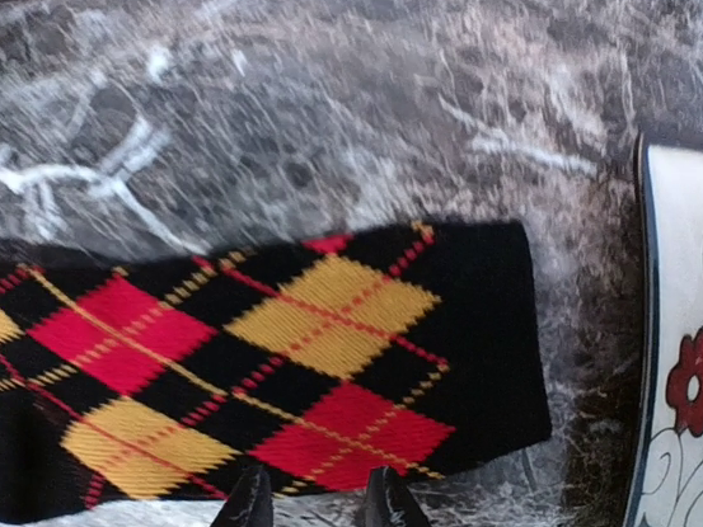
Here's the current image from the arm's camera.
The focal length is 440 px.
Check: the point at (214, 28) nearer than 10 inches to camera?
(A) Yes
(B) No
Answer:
A
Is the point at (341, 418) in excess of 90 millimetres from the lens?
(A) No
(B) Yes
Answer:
B
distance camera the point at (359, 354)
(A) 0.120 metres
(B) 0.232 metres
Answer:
A
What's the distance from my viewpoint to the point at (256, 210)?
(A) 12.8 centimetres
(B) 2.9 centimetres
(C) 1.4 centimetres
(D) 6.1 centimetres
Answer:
A
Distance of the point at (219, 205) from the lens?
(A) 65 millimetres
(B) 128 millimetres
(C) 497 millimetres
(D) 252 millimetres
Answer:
B
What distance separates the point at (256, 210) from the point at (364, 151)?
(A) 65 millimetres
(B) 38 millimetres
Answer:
B
